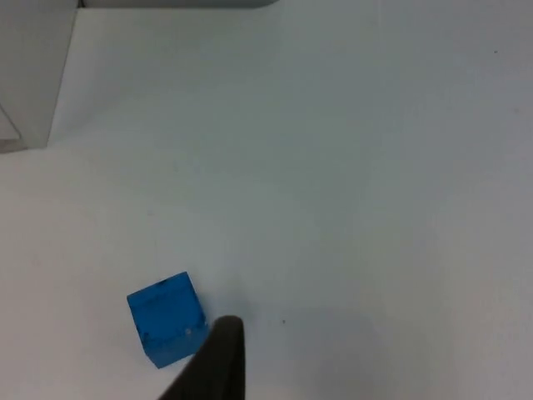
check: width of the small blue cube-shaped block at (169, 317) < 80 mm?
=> Yes
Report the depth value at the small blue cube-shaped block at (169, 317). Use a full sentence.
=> Seen from the camera, the small blue cube-shaped block at (169, 317) lies at a depth of 38.6 cm.
